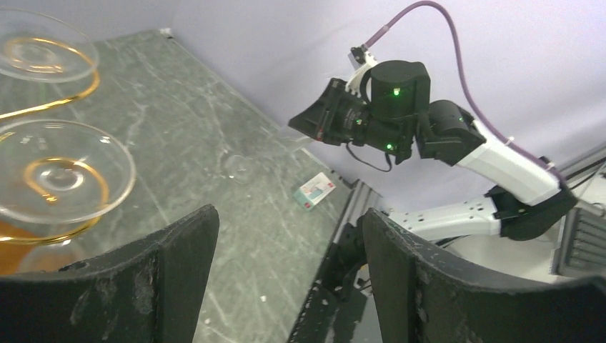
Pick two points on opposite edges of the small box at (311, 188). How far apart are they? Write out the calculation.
Real size ~ 5.5 cm
Endpoints: (306, 182), (321, 199)
Size in pixels = sqrt((321 - 306)**2 + (199 - 182)**2) = 23 px
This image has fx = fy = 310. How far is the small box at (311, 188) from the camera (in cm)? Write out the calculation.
Depth = focal length * real size / size in pixels = 310 * 5.5 / 23 = 74.1 cm
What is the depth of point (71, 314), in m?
0.055
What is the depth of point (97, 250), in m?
0.455
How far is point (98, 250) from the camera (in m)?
0.456
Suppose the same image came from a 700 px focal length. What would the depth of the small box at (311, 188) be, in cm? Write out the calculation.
Depth = focal length * real size / size in pixels = 700 * 5.5 / 23 = 167.4 cm
